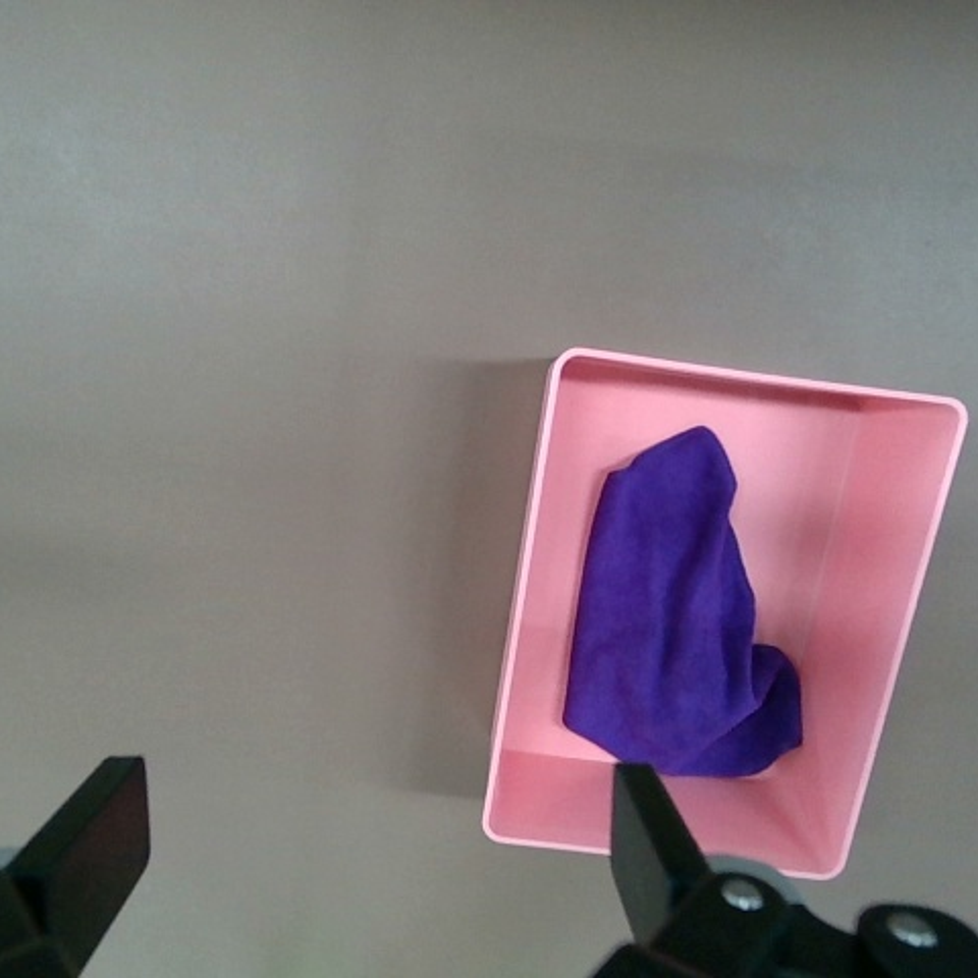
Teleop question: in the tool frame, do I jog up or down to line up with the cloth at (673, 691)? Down.
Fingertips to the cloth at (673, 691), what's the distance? 447 mm.
